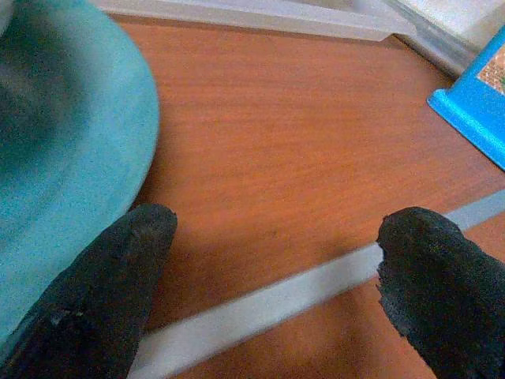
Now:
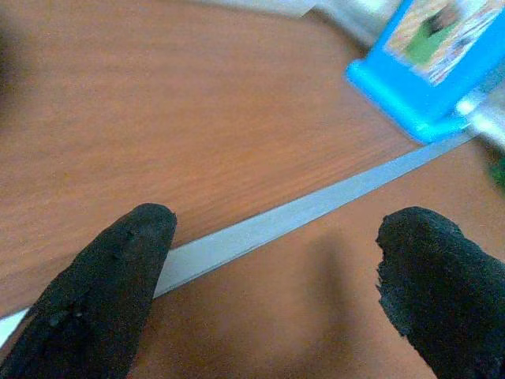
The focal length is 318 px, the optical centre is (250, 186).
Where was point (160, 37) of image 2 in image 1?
[257, 72]
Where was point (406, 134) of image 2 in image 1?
[499, 170]
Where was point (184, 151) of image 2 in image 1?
[286, 184]
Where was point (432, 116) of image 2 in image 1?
out of view
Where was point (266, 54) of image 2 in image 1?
[351, 86]
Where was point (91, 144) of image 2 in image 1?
[210, 175]
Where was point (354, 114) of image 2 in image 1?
[441, 147]
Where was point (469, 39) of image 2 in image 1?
out of view
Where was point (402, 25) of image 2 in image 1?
[499, 56]
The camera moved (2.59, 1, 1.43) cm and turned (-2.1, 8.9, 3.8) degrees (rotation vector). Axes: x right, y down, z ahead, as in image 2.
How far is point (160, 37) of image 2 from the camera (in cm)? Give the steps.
In image 1: (257, 72)
Lens distortion: small
Without the rotation = (257, 72) rotated by (2.1, -8.9, -3.8) degrees = (199, 59)
Shift in x = 199 - 160 = 39 px
Pixels from centre = 199 - 250 = -51 px
Depth = (focal length × move right - pixels from centre × move ahead) / shift = (318 × 2.59 - (-51) × 1.43) / 39 = (823.62 - (-72.93)) / 39 = 896.55 / 39 = 23.0 cm
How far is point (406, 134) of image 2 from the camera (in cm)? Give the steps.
In image 1: (499, 170)
Lens distortion: small
Without the rotation = (499, 170) rotated by (2.1, -8.9, -3.8) degrees = (426, 147)
Shift in x = 426 - 406 = 20 px
Pixels from centre = 426 - 250 = 176 px
Depth = (focal length × move right - pixels from centre × move ahead) / shift = (318 × 2.59 - 176 × 1.43) / 20 = (823.62 - 251.68) / 20 = 571.94 / 20 = 28.6 cm
